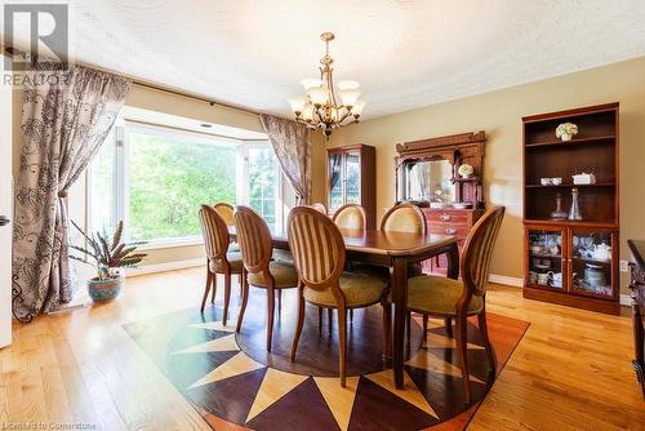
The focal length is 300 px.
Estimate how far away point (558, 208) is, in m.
3.21
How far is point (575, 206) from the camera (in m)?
3.08
